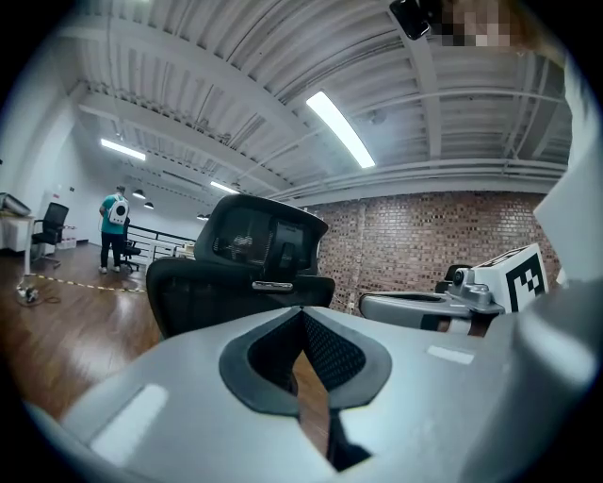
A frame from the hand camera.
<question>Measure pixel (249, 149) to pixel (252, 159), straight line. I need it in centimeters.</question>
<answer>Estimated: 35.8 cm.</answer>
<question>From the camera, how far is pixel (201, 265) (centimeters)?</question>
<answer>It's 25.1 cm away.</answer>
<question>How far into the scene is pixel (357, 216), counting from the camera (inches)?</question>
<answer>Maybe 107.0 in.</answer>
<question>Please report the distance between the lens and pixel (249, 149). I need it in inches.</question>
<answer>Its depth is about 103.8 in.</answer>
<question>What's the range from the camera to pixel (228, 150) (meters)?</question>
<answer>2.559 m from the camera.</answer>
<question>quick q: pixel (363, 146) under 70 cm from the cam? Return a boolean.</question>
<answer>false</answer>
